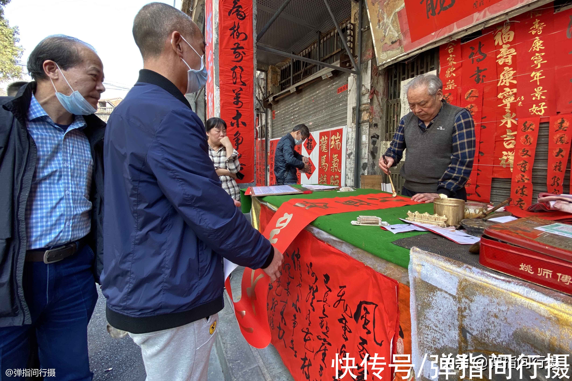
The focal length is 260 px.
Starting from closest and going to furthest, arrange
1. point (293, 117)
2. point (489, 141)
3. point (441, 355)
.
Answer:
point (441, 355) < point (489, 141) < point (293, 117)

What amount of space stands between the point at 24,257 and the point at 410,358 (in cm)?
159

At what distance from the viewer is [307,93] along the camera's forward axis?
7238mm

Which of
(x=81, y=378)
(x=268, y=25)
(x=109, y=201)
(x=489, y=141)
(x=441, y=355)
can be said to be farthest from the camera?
(x=268, y=25)

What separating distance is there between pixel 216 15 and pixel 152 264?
148 inches

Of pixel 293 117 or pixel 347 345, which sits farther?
pixel 293 117

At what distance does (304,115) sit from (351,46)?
230 centimetres

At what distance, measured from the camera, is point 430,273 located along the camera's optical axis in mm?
767

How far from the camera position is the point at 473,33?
135 inches

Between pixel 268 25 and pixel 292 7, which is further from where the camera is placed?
pixel 292 7

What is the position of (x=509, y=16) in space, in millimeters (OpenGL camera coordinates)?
(2438, 1902, -2863)

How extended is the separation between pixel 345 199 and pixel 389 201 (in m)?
0.29

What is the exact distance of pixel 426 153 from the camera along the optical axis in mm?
2105

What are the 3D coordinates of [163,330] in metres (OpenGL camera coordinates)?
(-0.45, -0.51, -0.95)

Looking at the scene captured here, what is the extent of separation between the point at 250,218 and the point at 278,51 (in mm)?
2810

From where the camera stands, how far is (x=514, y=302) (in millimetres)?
575

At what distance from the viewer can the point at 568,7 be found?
8.46 feet

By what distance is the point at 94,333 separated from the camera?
98.5 inches

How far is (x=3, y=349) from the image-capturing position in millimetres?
1167

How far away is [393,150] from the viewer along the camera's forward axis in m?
2.43

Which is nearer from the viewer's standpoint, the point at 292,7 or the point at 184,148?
the point at 184,148

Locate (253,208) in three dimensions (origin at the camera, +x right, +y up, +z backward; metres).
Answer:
(-0.35, -0.19, -2.79)

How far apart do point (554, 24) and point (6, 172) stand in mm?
4568
